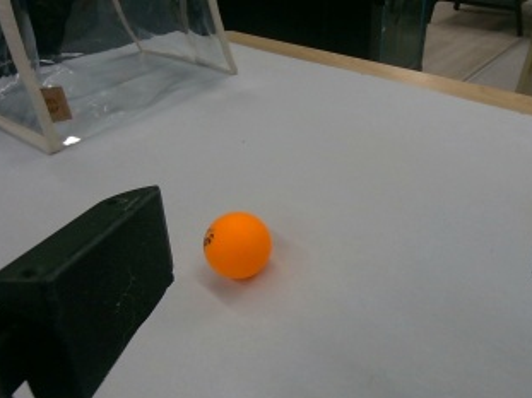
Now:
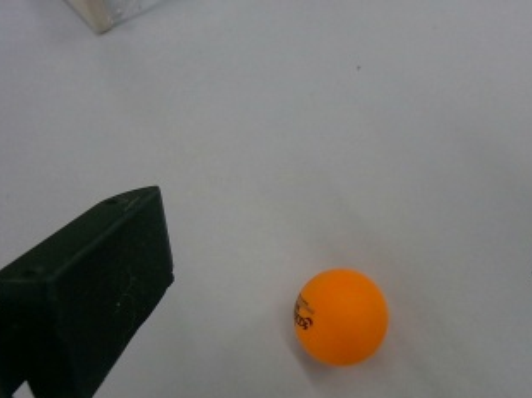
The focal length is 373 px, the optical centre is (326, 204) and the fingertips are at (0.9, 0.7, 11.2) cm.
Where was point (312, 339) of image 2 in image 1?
[214, 248]
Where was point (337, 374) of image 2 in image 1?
[246, 297]
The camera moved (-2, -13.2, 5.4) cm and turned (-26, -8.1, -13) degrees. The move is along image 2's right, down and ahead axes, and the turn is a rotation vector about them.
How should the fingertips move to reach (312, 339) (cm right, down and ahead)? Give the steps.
Match in image 1: (214, 248)
Lens distortion: small
Without the rotation = (214, 248) rotated by (26, 8.1, 13) degrees = (277, 54)
Disparity in y = 54 − 339 = -285 px
Pixels from centre = 54 − 204 = -150 px
Depth = (focal length × move down − pixels from centre × move ahead) ÷ disparity = (373 × (-13.2) − (-150) × 5.4) ÷ (-285) = (-4923.6 − (-810)) ÷ (-285) = -4113.6 ÷ (-285) = 14.4 cm
Right of the camera = (x − centre x) × depth ÷ focal length = (312 − 326) × 14.4 ÷ 373 = -0.5 cm
Down from the camera = (y − centre y) × depth ÷ focal length = (339 − 204) × 14.4 ÷ 373 = 5.2 cm
From the fingertips = (right, down, depth) − fingertips = (-0.5, 5.2, 14.4) − (0.9, 0.7, 11.2) = (-1.4, 4.5, 3.2) cm
Between the fingers? no
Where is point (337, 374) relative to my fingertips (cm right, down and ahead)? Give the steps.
Match in image 1: (246, 297)
Lens distortion: small
Without the rotation = (246, 297) rotated by (26, 8.1, 13) degrees = (301, 112)
Disparity in y = 112 − 374 = -262 px
Pixels from centre = 112 − 204 = -92 px
Depth = (focal length × move down − pixels from centre × move ahead) ÷ disparity = (373 × (-13.2) − (-92) × 5.4) ÷ (-262) = (-4923.6 − (-496.8)) ÷ (-262) = -4426.8 ÷ (-262) = 16.9 cm
Right of the camera = (x − centre x) × depth ÷ focal length = (337 − 326) × 16.9 ÷ 373 = 0.5 cm
Down from the camera = (y − centre y) × depth ÷ focal length = (374 − 204) × 16.9 ÷ 373 = 7.7 cm
From the fingertips = (right, down, depth) − fingertips = (0.5, 7.7, 16.9) − (0.9, 0.7, 11.2) = (-0.4, 7.0, 5.7) cm
Between the fingers? no
